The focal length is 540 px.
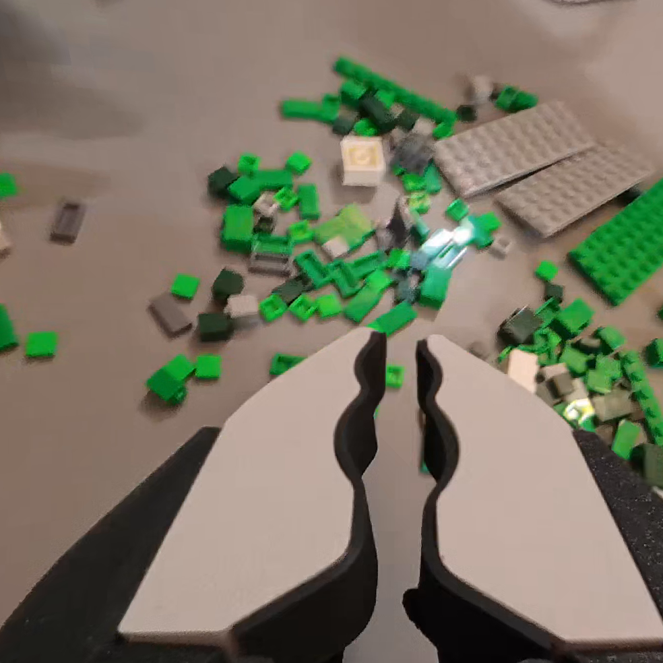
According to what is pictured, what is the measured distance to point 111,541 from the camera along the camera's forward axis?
7.6 centimetres

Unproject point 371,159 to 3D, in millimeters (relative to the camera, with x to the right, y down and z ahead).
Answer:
(20, -73, 242)

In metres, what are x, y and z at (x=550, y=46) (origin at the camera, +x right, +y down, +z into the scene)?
(0.126, -0.160, 0.309)

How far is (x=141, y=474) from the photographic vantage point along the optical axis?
0.586 ft

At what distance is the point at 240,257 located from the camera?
22.2 cm

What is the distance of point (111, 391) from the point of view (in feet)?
0.627

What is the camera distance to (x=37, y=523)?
16.9 centimetres

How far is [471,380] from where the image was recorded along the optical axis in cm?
10.4

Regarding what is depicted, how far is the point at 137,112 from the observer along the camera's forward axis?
9.90 inches

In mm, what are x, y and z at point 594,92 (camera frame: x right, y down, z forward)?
(147, -130, 295)

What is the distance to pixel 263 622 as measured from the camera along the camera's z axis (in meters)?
0.063

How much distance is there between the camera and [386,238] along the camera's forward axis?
228 mm
